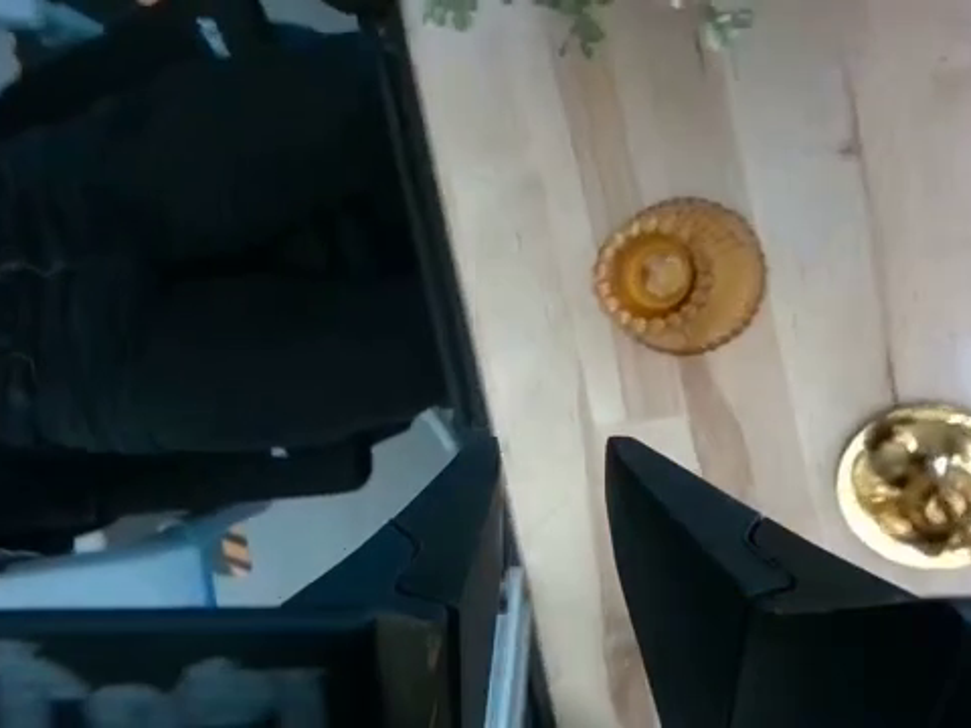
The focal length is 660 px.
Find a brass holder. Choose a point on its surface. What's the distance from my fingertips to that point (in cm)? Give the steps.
Where the fingertips would meet: pixel (567, 475), depth ≈ 10.9 cm
Brass holder: pixel (933, 486), depth ≈ 26.6 cm
Ahead = object depth - fingertip depth = 26.6 - 10.9 = 15.7 cm
Right of the fingertips ≈ 16.5 cm
Down from the fingertips ≈ 3.2 cm
Total distance = √(ahead² + right² + down²) = √(15.7² + 16.5² + 3.2²) = 23.0 cm
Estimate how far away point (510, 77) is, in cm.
31.8
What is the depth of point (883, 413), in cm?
27.3
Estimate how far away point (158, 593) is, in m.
0.518
